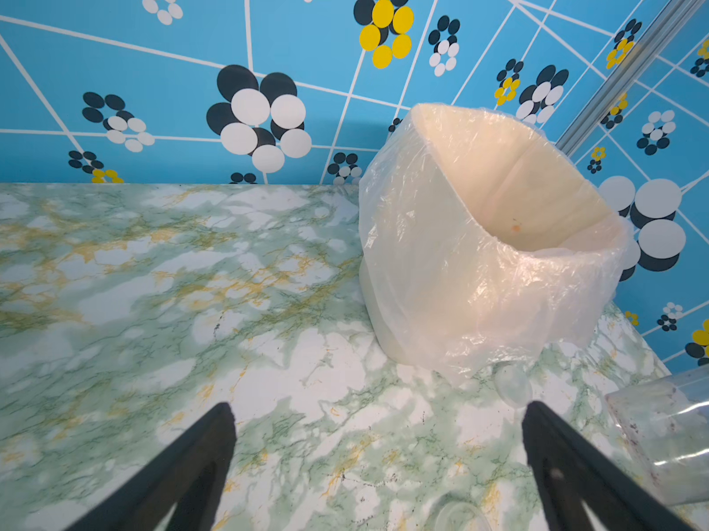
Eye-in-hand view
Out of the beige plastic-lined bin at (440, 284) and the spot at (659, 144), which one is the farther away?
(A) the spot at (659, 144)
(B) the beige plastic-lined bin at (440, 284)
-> A
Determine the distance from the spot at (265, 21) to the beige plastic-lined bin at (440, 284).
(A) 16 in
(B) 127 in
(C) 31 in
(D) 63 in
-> A
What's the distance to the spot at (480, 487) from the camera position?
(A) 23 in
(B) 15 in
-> B
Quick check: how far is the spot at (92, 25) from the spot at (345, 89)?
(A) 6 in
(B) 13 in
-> B
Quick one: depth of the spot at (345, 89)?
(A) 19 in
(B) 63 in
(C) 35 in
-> A
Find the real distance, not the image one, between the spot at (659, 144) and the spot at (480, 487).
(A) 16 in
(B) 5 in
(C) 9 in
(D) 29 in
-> D
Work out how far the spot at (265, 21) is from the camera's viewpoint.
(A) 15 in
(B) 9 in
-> A
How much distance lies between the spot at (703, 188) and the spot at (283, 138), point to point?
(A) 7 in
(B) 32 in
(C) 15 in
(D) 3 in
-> B
